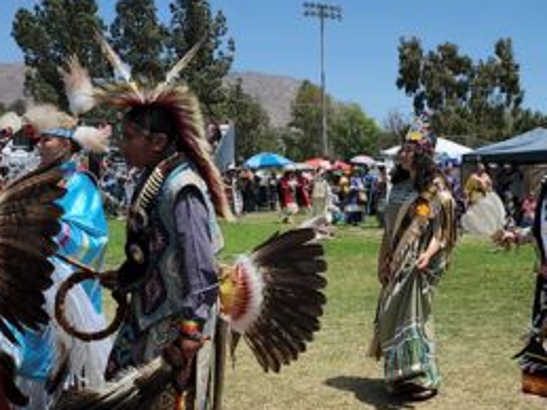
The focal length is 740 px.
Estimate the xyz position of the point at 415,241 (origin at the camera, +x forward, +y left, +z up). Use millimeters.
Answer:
(4852, -942, -245)

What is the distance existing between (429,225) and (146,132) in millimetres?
2522

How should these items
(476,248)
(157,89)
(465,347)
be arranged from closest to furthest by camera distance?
(157,89)
(465,347)
(476,248)

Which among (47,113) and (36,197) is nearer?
(36,197)

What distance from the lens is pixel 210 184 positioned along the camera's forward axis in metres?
2.95

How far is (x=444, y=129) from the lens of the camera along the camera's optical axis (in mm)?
47410

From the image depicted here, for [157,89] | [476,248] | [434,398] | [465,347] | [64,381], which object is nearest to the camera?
[157,89]

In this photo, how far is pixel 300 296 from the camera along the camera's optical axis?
10.1 ft

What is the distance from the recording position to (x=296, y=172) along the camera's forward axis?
3027cm

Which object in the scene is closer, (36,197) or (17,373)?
(36,197)

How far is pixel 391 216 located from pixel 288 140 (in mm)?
72102

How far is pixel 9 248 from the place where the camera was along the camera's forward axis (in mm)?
2954

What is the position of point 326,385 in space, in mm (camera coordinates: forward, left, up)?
(5278, -383, -1296)

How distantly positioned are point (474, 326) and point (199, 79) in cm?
4585

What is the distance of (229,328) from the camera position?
10.2ft

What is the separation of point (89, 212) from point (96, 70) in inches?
1842

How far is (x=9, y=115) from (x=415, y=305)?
2946 millimetres

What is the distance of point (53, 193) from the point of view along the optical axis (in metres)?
2.91

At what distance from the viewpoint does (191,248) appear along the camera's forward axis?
8.75 ft

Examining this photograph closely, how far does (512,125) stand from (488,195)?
47.8m

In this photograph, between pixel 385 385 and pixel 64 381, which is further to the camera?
pixel 385 385

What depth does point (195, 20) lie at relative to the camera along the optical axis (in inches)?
2162

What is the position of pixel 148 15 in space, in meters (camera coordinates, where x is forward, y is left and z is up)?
(55.11, 8.96, 13.74)
